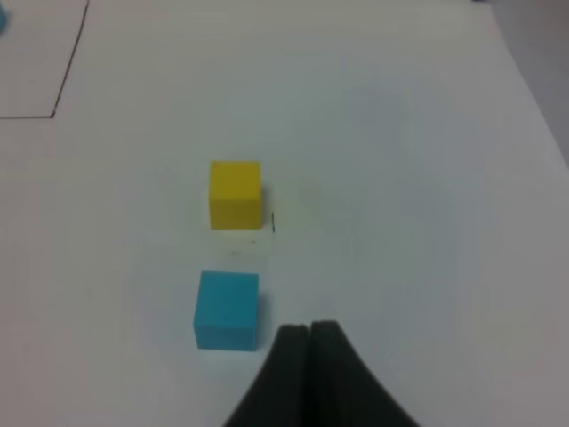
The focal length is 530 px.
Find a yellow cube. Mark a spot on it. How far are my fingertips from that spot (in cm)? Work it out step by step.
Where the fingertips would meet: at (303, 354), depth ≈ 12.0 cm
Yellow cube: at (234, 180), depth ≈ 41.9 cm
Ahead = object depth − fingertip depth = 41.9 − 12.0 = 29.9 cm
Right of the fingertips ≈ -4.3 cm
Down from the fingertips ≈ -6.0 cm
Straight-line distance = √(ahead² + right² + down²) = √(29.9² + (-4.3)² + (-6.0)²) = 30.8 cm
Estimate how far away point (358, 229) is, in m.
0.444
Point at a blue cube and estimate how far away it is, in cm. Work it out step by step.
Location: (228, 295)
Edge pixels: (224, 348), (227, 272)
Apparent size = √((227 − 224)² + (348 − 272)²) = 76 px
True size ≈ 5.2 cm
Distance from the camera = focal length × true size ÷ apparent size = 530 × 5.2 ÷ 76 = 36.3 cm
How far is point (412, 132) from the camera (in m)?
0.518
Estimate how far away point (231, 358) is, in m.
0.369
